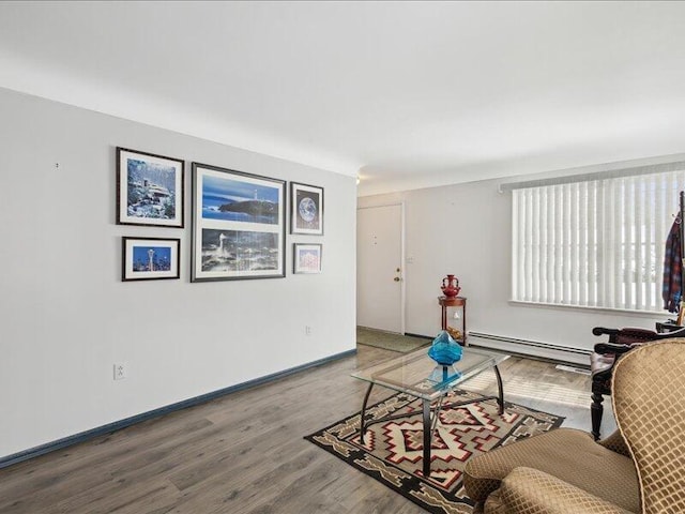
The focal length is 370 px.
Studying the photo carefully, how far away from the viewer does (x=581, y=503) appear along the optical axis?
40.6 inches

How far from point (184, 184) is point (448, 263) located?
11.6 feet

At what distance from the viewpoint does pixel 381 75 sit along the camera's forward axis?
7.45ft

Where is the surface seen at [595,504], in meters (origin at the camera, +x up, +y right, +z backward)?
(-0.69, 0.70, -1.03)

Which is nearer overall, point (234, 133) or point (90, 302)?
point (90, 302)

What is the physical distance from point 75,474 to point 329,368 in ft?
7.76

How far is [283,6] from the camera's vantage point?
1637 millimetres

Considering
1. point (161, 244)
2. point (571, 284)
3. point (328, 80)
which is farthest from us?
point (571, 284)

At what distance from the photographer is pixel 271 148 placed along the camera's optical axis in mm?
3613

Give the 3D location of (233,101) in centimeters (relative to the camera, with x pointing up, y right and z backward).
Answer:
(112, -78, -266)

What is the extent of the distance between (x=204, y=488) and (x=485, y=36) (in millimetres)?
2753

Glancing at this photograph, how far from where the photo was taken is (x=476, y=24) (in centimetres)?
176

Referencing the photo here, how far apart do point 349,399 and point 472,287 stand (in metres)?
2.56

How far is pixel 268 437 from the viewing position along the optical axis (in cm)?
250

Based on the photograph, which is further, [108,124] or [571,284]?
[571,284]

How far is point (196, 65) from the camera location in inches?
85.3

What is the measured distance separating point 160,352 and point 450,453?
2.19m

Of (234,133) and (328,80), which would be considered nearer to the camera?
(328,80)

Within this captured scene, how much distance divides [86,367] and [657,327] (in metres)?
4.29

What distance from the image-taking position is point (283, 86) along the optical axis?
7.98 ft

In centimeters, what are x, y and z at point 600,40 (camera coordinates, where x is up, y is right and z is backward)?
(111, 132, -189)

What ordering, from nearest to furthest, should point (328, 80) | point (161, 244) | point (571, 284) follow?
point (328, 80), point (161, 244), point (571, 284)

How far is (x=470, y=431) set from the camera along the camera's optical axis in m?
2.57
